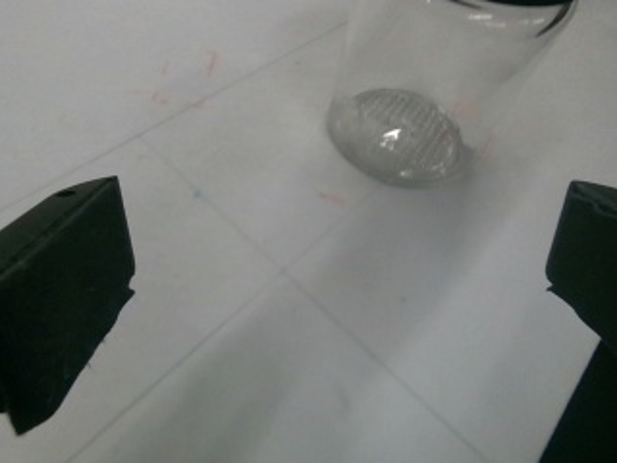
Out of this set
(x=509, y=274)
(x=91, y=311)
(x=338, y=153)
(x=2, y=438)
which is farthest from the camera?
(x=338, y=153)

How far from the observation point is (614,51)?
0.920 ft

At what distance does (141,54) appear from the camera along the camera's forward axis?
217 mm

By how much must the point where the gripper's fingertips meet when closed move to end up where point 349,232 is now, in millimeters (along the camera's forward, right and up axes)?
(67, 11, -5)

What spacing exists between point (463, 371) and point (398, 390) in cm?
2.6

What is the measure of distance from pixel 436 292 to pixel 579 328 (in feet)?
0.195

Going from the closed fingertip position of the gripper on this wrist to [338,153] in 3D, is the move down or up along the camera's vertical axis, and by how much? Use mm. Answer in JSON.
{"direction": "up", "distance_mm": 32}

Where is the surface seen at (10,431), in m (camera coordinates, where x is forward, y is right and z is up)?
(0.119, -0.085, -0.057)

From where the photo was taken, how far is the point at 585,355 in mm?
159

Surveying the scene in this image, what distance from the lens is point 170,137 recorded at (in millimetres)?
190

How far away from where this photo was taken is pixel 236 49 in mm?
228

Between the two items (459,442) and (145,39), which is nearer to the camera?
(459,442)

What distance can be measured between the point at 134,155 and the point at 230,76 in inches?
2.69

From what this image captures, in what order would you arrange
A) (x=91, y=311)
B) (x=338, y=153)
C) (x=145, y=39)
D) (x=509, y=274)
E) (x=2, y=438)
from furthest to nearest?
(x=145, y=39) > (x=338, y=153) > (x=509, y=274) > (x=2, y=438) > (x=91, y=311)

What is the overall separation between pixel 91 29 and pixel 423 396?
238 mm

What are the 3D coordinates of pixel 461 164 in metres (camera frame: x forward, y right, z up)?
(0.203, 0.075, 0.033)

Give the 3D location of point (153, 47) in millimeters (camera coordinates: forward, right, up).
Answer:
(221, -82, 97)

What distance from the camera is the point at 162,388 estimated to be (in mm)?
134

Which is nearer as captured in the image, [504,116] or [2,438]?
[2,438]

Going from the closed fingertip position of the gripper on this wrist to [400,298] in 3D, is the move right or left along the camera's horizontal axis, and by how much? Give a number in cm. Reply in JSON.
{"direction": "right", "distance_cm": 2.9}

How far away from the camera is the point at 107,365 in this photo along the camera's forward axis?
0.444 feet

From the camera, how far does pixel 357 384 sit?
14.2 cm

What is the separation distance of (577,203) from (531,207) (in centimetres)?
13.6

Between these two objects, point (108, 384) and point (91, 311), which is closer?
point (91, 311)

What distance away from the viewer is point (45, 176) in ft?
0.559

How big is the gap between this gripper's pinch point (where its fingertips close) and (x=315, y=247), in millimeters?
62

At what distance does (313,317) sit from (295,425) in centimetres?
3.7
